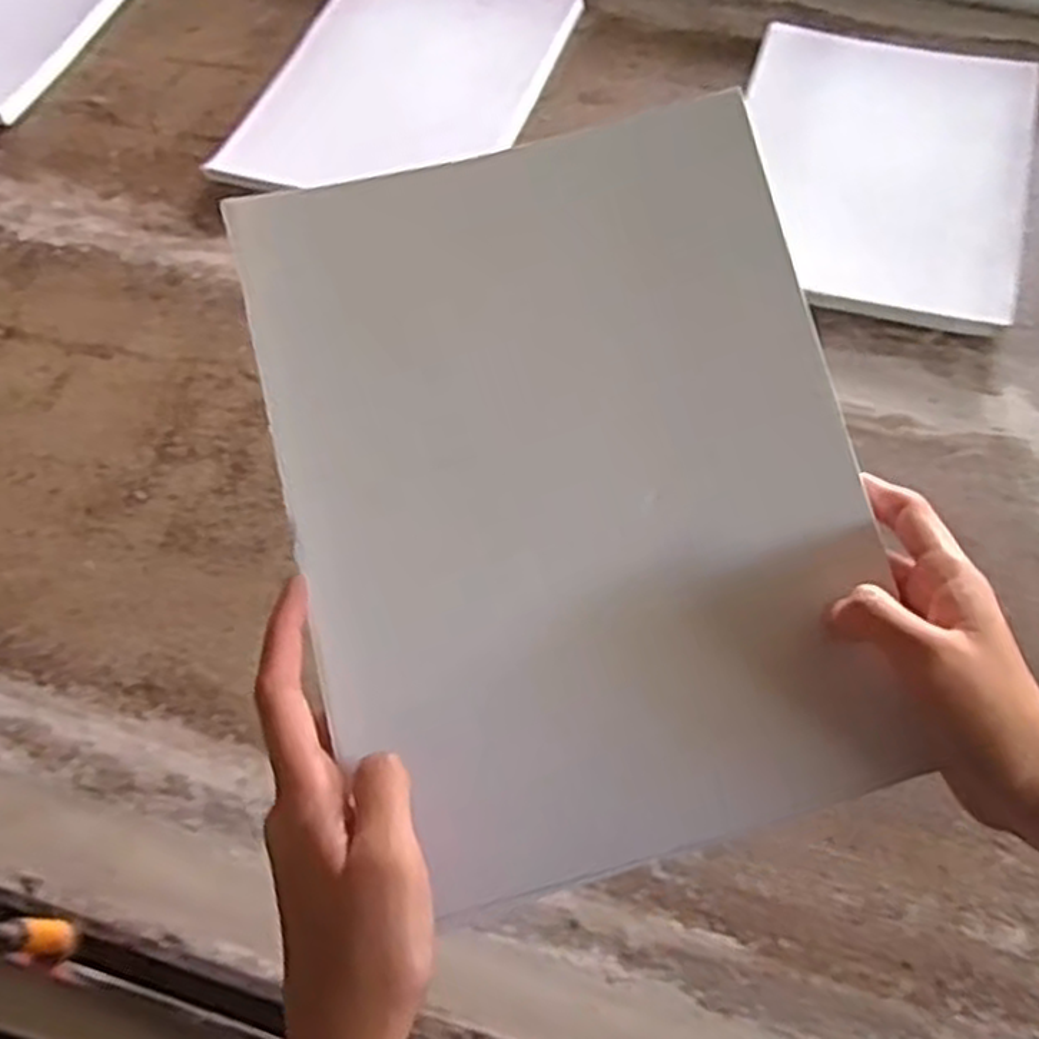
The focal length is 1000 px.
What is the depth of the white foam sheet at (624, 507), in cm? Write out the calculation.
Edge pixels: (482, 154), (640, 865)
Physical span ≈ 26.4 cm
Span in the image = √((640 − 482)² + (865 − 154)²) = 728 px
Depth = focal length × physical span / span in the image = 1000 × 26.4 / 728 = 36.3 cm
